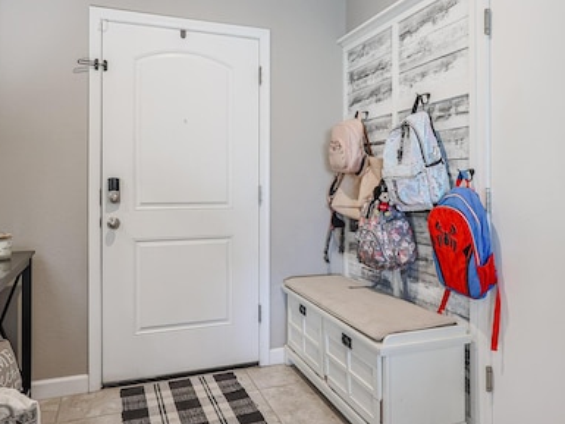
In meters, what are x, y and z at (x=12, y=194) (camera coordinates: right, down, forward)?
(-1.40, -0.10, 2.25)

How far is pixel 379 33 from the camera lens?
2.44 meters

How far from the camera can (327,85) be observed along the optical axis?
2852mm

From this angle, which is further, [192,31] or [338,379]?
[192,31]

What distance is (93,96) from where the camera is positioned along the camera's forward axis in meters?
2.35

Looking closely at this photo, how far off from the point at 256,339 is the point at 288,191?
953 mm

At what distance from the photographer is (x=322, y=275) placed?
290 centimetres

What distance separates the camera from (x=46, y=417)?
7.13ft

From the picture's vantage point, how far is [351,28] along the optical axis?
2.81m

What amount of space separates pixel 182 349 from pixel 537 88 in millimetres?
2241

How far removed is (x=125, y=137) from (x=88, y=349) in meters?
1.18

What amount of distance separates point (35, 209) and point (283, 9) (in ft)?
6.17

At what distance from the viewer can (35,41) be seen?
224 centimetres

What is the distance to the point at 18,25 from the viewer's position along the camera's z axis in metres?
2.20

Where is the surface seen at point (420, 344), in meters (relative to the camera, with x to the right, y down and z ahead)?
(0.56, 0.53, 1.80)

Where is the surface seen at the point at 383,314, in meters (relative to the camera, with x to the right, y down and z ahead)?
(0.45, 0.45, 1.97)

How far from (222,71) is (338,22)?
892mm

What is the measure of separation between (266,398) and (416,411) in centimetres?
86

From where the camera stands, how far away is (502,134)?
1.72m
